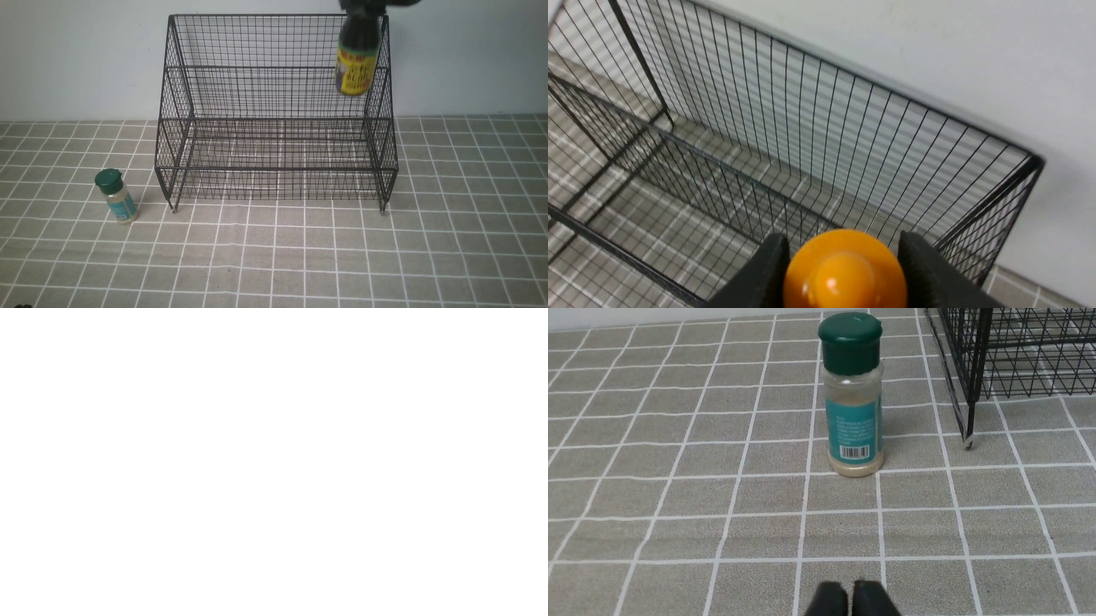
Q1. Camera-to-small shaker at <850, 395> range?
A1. Maybe 34.7 centimetres.

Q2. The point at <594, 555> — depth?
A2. 36.0 centimetres, roughly.

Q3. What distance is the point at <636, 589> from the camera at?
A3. The depth is 33.3 centimetres.

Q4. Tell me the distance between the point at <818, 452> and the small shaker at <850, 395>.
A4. My estimate is 9.3 centimetres.

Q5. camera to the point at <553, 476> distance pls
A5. 43.6 centimetres or so.

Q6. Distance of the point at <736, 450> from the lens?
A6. Close to 44.4 centimetres.

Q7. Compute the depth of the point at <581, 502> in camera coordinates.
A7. Maybe 40.6 centimetres.

